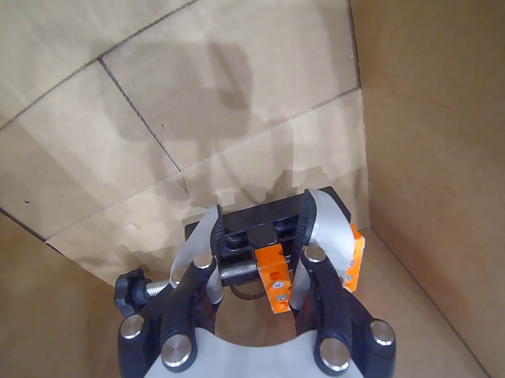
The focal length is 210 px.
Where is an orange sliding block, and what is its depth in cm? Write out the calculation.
Position in the image: (271, 265)
Edge pixels: (263, 283), (289, 274)
Size in pixels = √((289 − 263)² + (283 − 274)²) = 28 px
Actual size ≈ 1.6 cm
Depth = focal length × actual size ÷ size in pixels = 210 × 1.6 ÷ 28 = 12.0 cm
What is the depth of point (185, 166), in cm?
12.8
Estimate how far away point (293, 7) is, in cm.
9.3
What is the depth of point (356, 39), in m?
0.103
